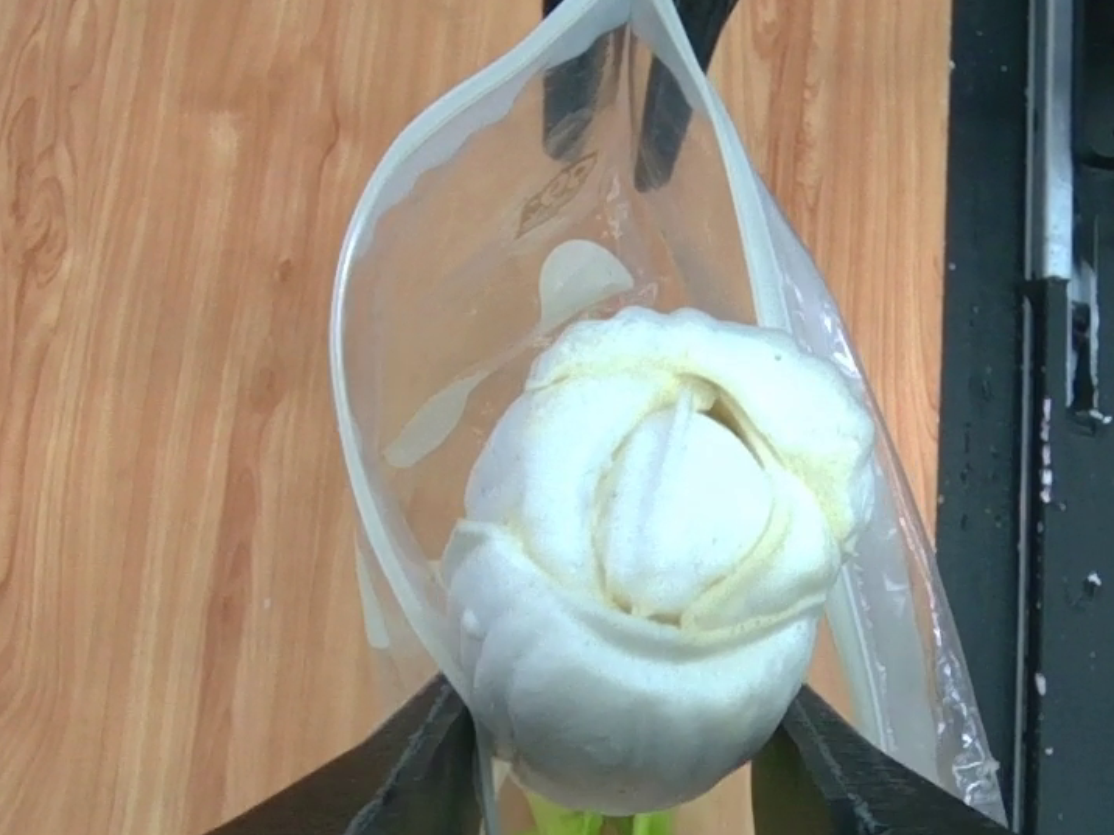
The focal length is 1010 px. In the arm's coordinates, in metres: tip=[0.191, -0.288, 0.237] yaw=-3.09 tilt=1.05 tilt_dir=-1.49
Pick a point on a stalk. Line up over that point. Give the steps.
Stalk: at (657, 558)
Spot straight below the gripper: (622, 694)
Offset right in the picture ≈ 0.006 m
Offset up in the picture ≈ 0.012 m
Picture right, in the arm's axes = (cos(yaw), sin(yaw)) = (cos(-3.09), sin(-3.09)) = (-0.999, -0.052)
Picture up, in the arm's axes = (-sin(yaw), cos(yaw)) = (0.052, -0.999)
Move = offset right × picture right + offset up × picture up = 0.006 × (-0.999, -0.052) + 0.012 × (0.052, -0.999) = (-0.005, -0.012) m
Target = tip + move = (0.191, -0.288) + (-0.005, -0.012) = (0.186, -0.300) m
Distance to move = √((-0.005)² + (-0.012)²) = 0.013 m
Lined up before the move (within 0.02 m)? 0.013 < 0.02, so yes
